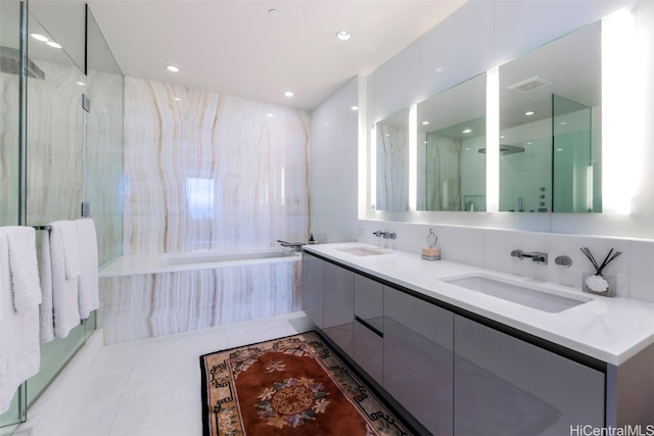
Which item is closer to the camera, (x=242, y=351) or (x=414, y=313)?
(x=414, y=313)

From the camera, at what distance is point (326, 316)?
2305 mm

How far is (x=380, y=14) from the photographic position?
80.0 inches

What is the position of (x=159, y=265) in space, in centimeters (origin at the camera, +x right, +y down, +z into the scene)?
(-164, 47, 271)

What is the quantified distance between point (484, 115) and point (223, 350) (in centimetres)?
267

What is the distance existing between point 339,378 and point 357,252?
1046 mm

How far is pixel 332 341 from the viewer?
2.25 metres

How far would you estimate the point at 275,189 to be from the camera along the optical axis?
3916 mm

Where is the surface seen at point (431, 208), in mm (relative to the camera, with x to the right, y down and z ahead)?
(840, -74, 2213)

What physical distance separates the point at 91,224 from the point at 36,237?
58 cm

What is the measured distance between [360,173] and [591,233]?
6.38ft

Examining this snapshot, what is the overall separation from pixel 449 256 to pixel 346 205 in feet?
4.73

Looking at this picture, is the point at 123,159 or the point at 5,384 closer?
the point at 5,384

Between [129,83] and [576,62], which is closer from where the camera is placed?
[576,62]

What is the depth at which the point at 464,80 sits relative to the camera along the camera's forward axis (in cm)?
193

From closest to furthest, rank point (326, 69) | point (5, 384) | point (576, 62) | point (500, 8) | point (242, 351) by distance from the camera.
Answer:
point (5, 384)
point (576, 62)
point (500, 8)
point (242, 351)
point (326, 69)

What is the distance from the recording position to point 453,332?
1.15 metres

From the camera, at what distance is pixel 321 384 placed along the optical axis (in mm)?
1882

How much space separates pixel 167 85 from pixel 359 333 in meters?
3.49

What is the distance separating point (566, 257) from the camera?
4.35 ft

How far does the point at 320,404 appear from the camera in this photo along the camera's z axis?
168 centimetres

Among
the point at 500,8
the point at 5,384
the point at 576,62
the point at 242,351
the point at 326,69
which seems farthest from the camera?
the point at 326,69

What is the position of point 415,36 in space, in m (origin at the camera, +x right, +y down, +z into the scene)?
(0.73, -1.51, 2.28)
